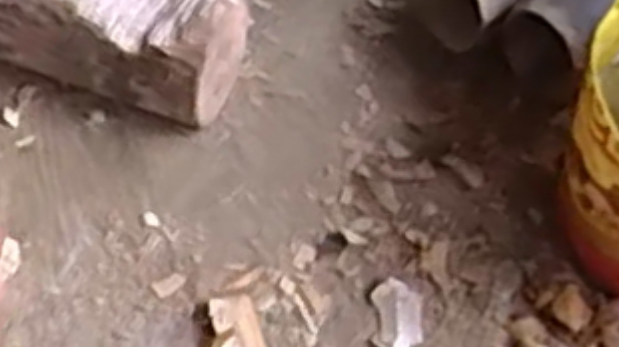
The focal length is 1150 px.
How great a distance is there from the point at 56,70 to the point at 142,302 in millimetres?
132

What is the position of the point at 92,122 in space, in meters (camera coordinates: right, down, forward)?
(-0.109, -0.026, 0.578)

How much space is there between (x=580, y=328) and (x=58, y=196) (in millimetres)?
250

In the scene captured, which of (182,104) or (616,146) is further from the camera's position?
(182,104)

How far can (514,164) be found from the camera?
564mm

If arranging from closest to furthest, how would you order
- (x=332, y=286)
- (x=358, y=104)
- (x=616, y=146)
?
(x=616, y=146), (x=332, y=286), (x=358, y=104)

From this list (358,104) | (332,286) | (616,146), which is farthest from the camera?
(358,104)

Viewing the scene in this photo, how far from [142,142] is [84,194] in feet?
0.134

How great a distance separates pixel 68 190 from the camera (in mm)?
555

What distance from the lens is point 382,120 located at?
58.4 centimetres

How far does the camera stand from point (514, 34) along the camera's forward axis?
577 millimetres

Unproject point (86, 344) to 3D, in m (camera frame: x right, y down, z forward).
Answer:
(-0.097, 0.074, 0.502)

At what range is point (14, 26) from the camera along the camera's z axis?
1.823 ft

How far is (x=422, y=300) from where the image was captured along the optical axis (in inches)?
20.35

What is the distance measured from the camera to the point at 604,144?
47.0 cm

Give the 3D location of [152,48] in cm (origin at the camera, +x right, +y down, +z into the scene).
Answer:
(-7.5, -5.9, 54.3)

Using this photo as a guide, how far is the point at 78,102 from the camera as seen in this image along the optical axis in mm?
589

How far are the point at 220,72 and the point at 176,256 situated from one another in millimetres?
96

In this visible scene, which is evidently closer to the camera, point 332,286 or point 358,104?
point 332,286

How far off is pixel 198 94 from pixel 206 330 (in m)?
0.114

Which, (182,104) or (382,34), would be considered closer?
(182,104)

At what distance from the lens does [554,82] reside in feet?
1.871

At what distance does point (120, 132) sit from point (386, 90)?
13.9 centimetres
